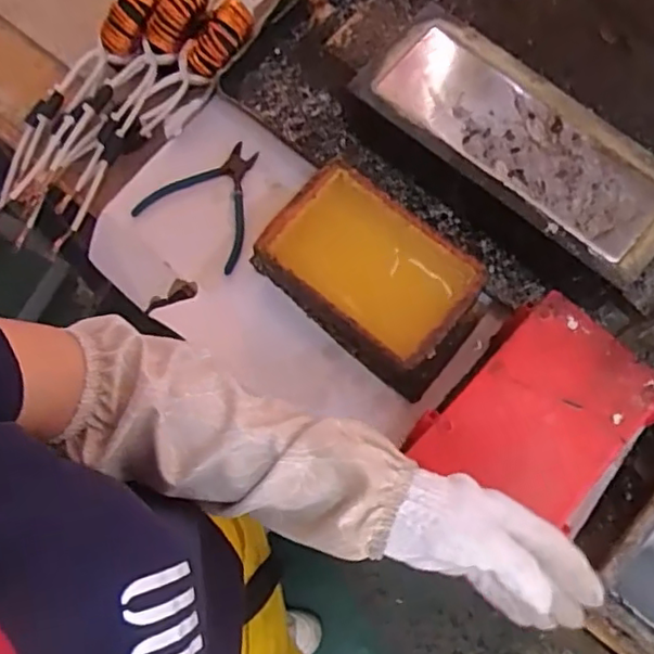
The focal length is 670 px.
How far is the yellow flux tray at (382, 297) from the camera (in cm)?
67.5
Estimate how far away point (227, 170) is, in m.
0.717
